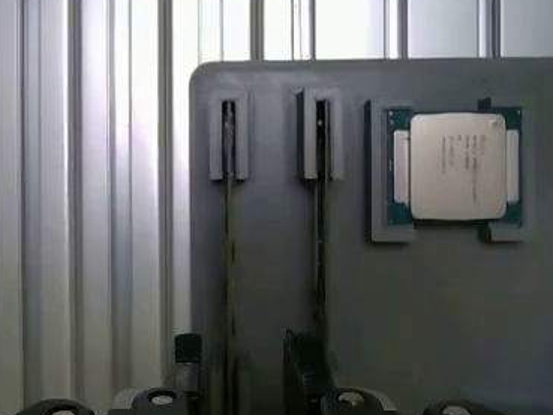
Say whether the point at 403,45 is located less than 600 mm from the camera that shot this. Answer in JSON. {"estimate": true}
what is distance of the ram @ 228,259 to the camera
I need it in millimeters. Answer in JSON. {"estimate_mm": 245}
i need the depth for the point at 215,188
I need it in millimeters. Answer in JSON. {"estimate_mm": 248}
